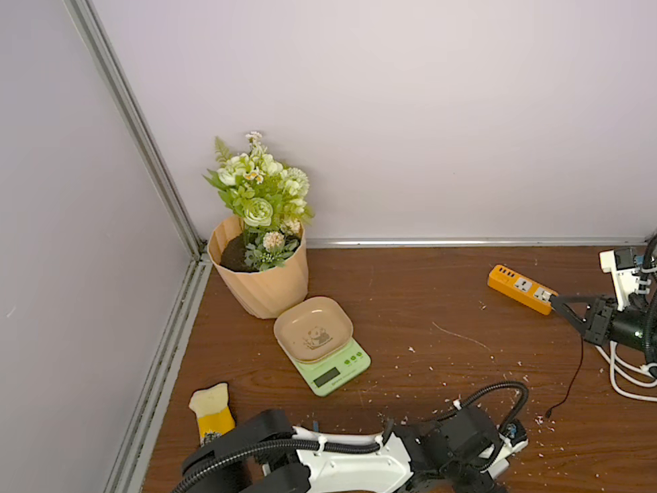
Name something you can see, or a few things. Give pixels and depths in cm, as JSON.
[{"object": "beige panda scale bowl", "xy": [313, 328], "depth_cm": 102.8}, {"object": "beige flower pot", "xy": [282, 291], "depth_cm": 99.2}, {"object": "green white artificial flowers", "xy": [270, 199], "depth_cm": 94.0}]
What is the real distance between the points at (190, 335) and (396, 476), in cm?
67.9
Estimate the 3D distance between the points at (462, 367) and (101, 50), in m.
0.895
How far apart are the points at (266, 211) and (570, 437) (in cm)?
71.7
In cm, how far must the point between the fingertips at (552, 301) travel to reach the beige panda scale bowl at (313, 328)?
49.4
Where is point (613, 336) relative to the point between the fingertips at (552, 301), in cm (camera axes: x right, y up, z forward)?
6.7, -4.9, -7.4
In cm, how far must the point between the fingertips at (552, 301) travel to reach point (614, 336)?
11.1
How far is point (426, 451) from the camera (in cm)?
65.6
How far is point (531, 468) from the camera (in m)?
0.874
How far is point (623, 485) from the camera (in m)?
0.857
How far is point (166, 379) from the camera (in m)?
1.029
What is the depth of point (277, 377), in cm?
99.5
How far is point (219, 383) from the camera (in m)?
0.961
